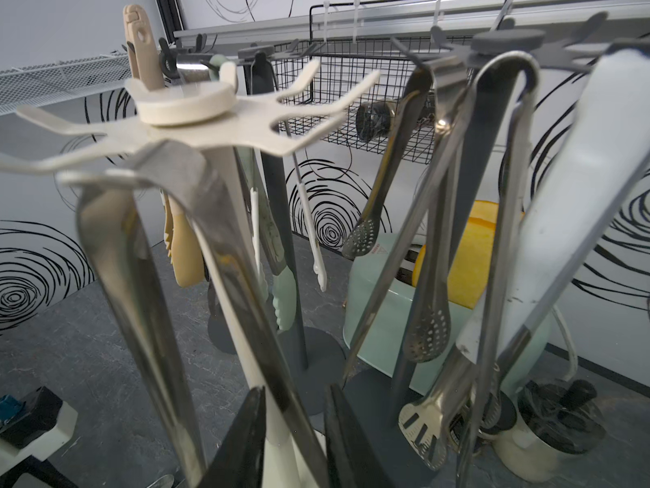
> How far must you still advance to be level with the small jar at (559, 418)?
Roughly 0.107 m.
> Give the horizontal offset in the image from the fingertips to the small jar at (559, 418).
0.258 m right.
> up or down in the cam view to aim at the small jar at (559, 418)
Down.
